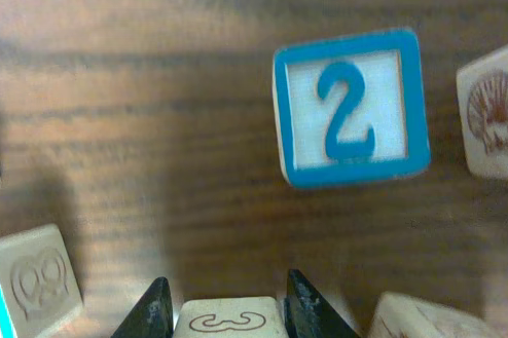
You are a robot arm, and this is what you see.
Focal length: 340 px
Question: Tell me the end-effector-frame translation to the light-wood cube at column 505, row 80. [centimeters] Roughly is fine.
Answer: 6 centimeters right / 6 centimeters up / 1 centimeter forward.

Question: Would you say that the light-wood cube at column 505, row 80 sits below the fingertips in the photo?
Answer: No.

